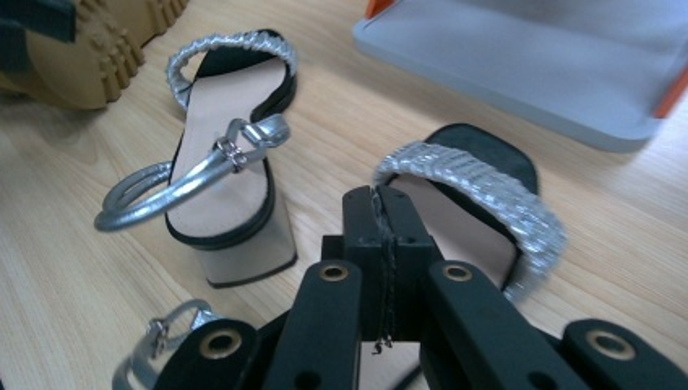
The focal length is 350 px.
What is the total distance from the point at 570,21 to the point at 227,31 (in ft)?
1.04

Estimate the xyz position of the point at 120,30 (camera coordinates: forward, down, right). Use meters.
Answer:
(0.316, -0.148, -0.201)

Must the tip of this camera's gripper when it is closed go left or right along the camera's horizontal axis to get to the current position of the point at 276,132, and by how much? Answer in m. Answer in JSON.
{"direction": "left", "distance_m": 0.041}

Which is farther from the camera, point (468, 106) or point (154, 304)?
point (468, 106)

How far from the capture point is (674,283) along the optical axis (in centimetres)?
17.1

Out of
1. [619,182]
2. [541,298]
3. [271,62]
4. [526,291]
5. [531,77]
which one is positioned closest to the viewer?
[526,291]

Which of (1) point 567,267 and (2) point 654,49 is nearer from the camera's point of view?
(1) point 567,267

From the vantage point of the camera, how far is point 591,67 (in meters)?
0.26

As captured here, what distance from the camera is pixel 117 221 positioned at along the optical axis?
13.6 centimetres

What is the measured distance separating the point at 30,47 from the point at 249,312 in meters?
0.24

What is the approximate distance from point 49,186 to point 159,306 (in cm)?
14.8

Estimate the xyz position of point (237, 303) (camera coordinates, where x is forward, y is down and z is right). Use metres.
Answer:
(0.188, 0.058, -0.056)

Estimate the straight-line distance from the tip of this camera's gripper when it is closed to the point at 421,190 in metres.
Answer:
0.10

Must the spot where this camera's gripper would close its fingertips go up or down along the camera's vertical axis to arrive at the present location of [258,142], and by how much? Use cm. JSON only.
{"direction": "up", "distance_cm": 3.0}

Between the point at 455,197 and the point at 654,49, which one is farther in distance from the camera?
the point at 654,49

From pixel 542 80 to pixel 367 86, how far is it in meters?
0.13

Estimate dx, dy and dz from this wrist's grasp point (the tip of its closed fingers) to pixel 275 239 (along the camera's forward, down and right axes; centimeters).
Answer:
(6.5, 1.6, -4.3)

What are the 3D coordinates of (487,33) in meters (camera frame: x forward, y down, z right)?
(0.298, -0.137, 0.123)

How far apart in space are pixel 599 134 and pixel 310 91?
0.20 m

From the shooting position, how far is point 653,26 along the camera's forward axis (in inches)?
10.92

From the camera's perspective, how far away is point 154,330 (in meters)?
0.18

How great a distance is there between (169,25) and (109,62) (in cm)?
11.0

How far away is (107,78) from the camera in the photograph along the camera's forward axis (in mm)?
300

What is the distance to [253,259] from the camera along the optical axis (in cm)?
17.7

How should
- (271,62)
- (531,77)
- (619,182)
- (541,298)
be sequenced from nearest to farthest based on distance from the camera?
(541,298) < (619,182) < (531,77) < (271,62)

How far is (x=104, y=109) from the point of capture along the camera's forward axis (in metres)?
0.31

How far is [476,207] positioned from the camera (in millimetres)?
184
